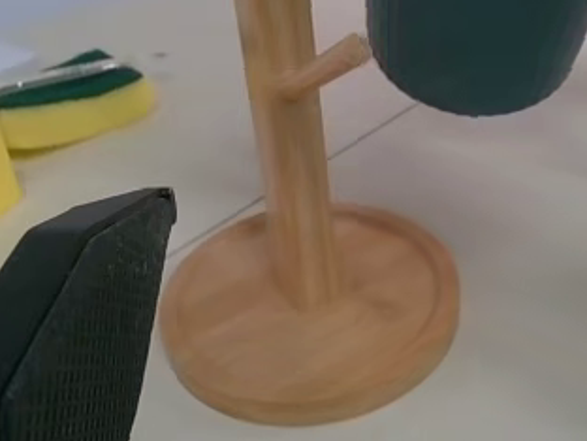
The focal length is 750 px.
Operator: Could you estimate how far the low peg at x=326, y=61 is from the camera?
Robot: 0.224 metres
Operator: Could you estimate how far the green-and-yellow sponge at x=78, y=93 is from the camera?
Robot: 0.472 metres
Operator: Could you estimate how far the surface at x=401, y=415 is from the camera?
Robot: 0.275 metres
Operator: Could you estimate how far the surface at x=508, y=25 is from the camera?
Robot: 0.208 metres
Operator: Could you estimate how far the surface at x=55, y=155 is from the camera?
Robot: 0.467 metres
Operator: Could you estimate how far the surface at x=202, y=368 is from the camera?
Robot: 0.297 metres
